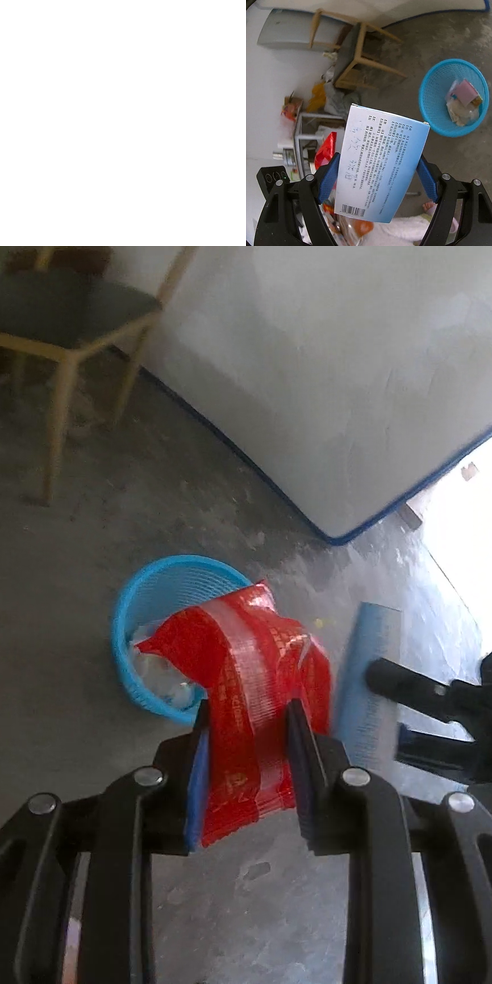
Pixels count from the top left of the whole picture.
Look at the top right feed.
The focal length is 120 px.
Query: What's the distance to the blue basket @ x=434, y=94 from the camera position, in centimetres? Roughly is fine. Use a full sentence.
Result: In this image, the depth of the blue basket @ x=434, y=94 is roughly 32 centimetres.
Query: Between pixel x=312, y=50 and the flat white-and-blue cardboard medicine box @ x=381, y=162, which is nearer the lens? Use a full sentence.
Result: Looking at the flat white-and-blue cardboard medicine box @ x=381, y=162 and pixel x=312, y=50, the camera sits closer to the flat white-and-blue cardboard medicine box @ x=381, y=162.
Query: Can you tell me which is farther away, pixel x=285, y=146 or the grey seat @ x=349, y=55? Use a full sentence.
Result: Of the two, pixel x=285, y=146 and the grey seat @ x=349, y=55, the farther is pixel x=285, y=146.
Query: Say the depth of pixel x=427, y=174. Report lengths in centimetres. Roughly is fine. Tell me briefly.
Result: Pixel x=427, y=174 is at a depth of 7 centimetres.
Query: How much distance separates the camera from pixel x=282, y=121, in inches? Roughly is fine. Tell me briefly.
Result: Along the camera's viewing axis, pixel x=282, y=121 is 34 inches out.
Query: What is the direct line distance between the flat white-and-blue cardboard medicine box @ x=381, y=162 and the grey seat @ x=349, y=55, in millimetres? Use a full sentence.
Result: The grey seat @ x=349, y=55 lies at a distance from the flat white-and-blue cardboard medicine box @ x=381, y=162 of about 592 millimetres.
